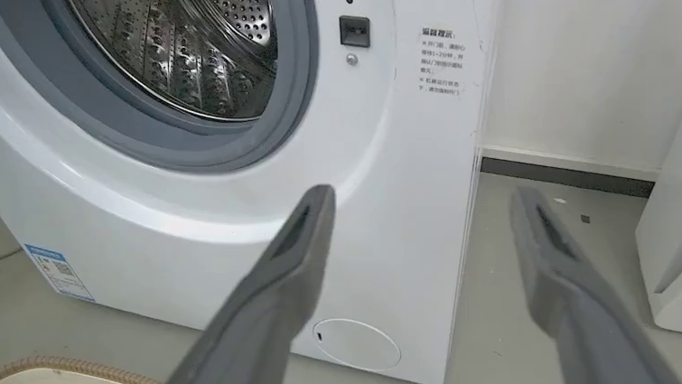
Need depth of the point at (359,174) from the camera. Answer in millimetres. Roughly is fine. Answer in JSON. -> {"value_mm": 395}
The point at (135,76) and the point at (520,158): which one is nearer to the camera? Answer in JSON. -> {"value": "point at (135,76)"}
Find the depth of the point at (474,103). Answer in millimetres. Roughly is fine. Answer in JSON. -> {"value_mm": 307}
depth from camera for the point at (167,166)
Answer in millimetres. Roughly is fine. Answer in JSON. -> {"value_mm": 503}
